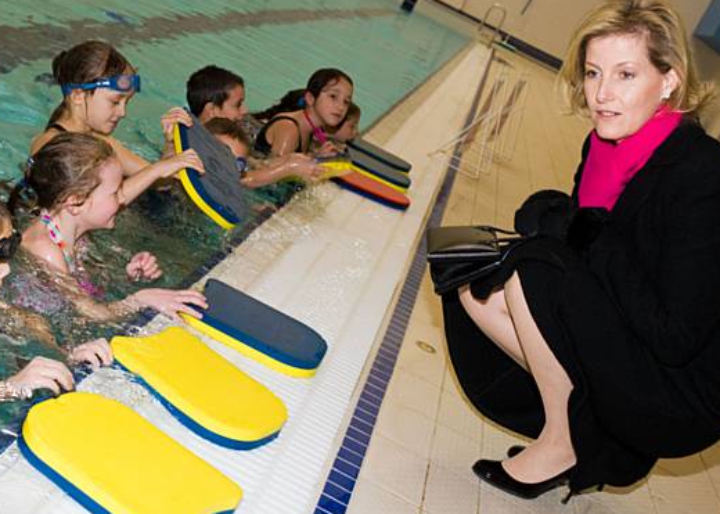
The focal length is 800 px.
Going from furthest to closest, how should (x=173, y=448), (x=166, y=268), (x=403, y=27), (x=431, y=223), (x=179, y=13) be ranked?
(x=403, y=27) → (x=179, y=13) → (x=431, y=223) → (x=166, y=268) → (x=173, y=448)

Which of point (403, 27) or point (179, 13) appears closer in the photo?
point (179, 13)

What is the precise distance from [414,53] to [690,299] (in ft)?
41.6

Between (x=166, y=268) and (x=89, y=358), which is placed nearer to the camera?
(x=89, y=358)

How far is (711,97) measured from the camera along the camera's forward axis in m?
2.32

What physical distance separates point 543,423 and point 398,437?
1.59ft

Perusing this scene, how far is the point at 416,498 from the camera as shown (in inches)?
92.3

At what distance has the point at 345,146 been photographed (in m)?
5.20

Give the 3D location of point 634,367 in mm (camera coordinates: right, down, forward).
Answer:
(739, 298, 2185)

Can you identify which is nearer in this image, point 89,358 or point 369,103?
point 89,358

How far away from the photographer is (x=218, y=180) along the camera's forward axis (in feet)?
10.7

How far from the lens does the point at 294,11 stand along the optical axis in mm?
11569

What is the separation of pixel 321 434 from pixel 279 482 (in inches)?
12.4

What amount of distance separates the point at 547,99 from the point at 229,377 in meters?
14.2

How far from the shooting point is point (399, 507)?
226cm

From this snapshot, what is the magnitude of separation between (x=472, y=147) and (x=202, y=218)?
15.8 feet

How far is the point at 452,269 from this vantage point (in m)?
2.38

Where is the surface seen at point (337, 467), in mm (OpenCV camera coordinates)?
(-65, 596, 2281)

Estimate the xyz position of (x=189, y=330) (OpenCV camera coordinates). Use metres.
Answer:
(-0.53, 0.23, 2.48)

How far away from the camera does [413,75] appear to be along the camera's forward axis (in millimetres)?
11718

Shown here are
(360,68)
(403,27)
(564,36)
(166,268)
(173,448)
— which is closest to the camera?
(173,448)

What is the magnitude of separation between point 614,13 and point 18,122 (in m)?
2.86

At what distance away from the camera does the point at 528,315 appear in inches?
92.6
